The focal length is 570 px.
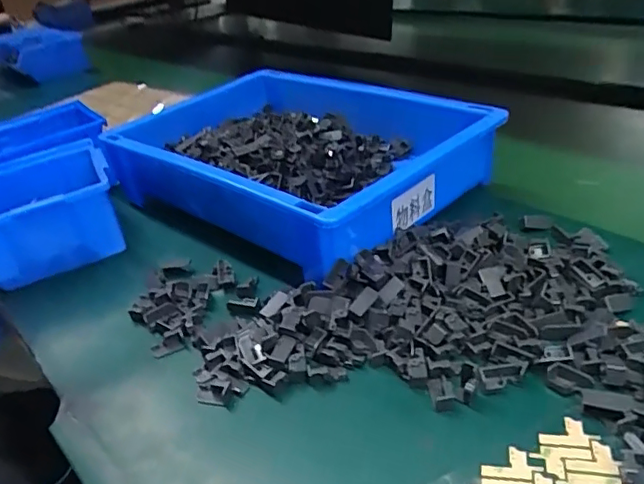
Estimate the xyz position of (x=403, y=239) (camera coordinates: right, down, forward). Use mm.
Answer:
(56, -2, 391)

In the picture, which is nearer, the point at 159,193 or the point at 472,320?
the point at 472,320

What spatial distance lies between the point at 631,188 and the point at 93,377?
43.6cm

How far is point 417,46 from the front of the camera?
3.027 feet

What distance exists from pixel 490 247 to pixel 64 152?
1.184 feet

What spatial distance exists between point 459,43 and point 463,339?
1.993ft

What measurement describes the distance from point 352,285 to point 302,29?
0.551 metres

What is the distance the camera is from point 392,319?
13.34 inches

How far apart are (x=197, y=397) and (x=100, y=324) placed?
10.7 centimetres

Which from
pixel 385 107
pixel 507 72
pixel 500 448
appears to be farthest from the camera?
pixel 507 72

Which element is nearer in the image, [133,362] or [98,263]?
[133,362]

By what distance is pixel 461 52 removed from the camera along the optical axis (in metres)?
0.800

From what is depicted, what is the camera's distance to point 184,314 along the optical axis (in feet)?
1.217

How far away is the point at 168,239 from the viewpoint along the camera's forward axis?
1.530ft

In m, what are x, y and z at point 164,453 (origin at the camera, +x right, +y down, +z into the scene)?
(-0.082, 0.110, 0.296)

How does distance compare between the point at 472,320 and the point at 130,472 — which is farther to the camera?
the point at 472,320

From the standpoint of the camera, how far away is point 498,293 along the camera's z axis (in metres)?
0.352

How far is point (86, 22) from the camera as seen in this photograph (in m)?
0.802

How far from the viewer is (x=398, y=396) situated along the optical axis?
311 millimetres

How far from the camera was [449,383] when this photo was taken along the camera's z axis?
308 millimetres

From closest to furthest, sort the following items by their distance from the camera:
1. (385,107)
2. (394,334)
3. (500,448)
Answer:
(500,448) < (394,334) < (385,107)

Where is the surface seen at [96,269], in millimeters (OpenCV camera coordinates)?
(-175, 21, 440)

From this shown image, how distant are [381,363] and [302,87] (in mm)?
304
